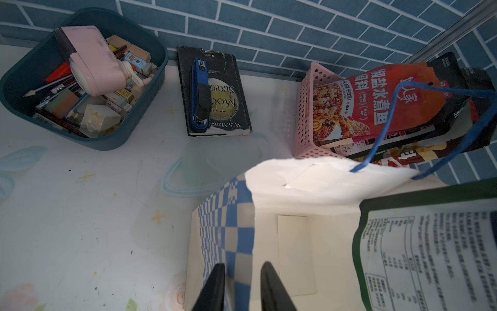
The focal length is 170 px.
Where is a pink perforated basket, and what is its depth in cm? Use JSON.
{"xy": [320, 76], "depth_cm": 50.3}
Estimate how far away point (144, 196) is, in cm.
31.9
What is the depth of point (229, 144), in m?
0.409
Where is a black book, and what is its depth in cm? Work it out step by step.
Pixel: (228, 122)
Endpoints: (208, 51), (220, 135)
Size in pixels = sqrt((220 - 208)**2 + (135 - 51)**2) = 85 px
Real size ~ 21.1 cm
Depth = focal length * real size / size in pixels = 170 * 21.1 / 85 = 42.2 cm
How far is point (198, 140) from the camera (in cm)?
38.6
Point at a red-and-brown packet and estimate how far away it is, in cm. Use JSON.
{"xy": [351, 105], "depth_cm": 41.9}
